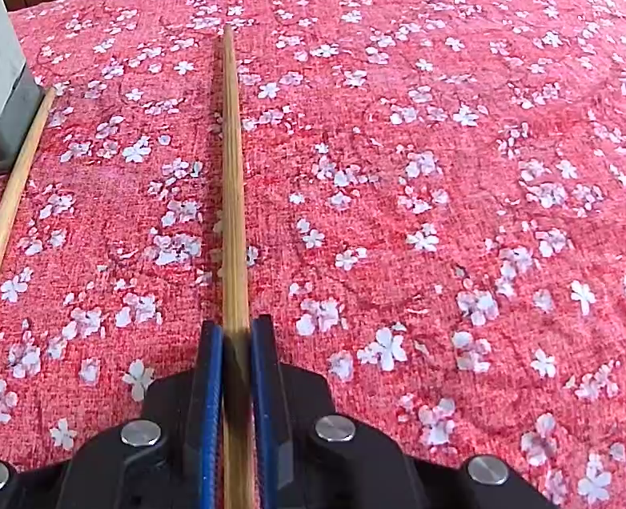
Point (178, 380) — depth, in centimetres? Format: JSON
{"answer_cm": 9.4}
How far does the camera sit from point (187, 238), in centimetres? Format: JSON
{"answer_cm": 15.0}
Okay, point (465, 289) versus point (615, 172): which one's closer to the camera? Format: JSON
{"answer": "point (465, 289)"}
